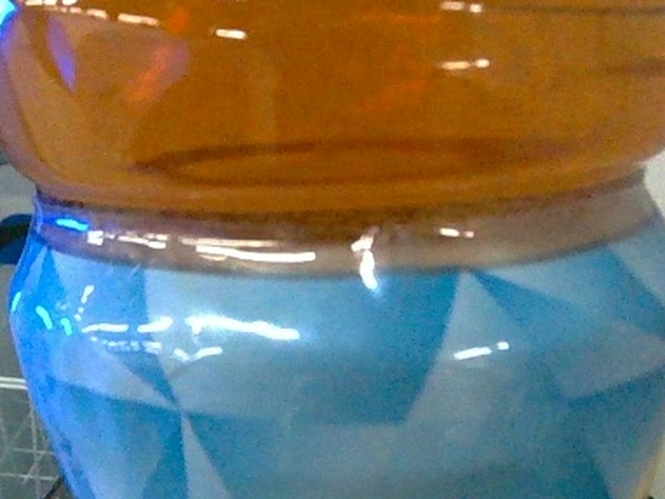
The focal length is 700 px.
Q: What distance is the surface at x=422, y=399 from the camera at? Answer in centimetres. Leave out the unit.
A: 7.8
Q: how far away is the surface at x=556, y=404 from the surface at x=526, y=439
Answer in centimetres. Leave out the unit.
A: 2.7
Q: Camera-to-surface at x=495, y=430 range? Answer in centimetres. Leave out the unit.
A: 7.5
